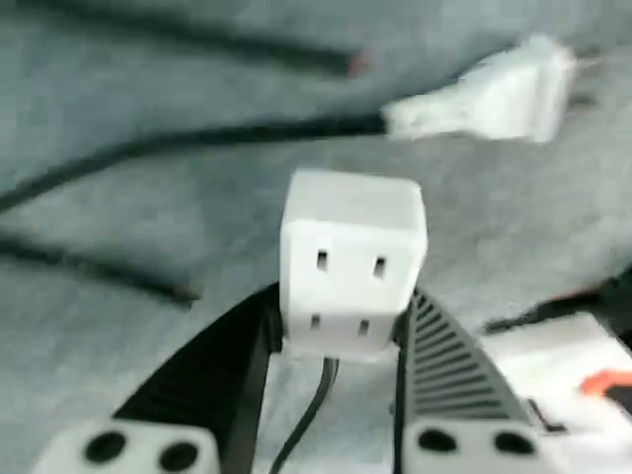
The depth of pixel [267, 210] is 5.1 in.
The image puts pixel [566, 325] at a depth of 7.7 in.
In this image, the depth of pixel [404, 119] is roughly 4.6 in.
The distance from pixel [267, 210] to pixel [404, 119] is 1.8 in.
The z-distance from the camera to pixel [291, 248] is 4.1 in.
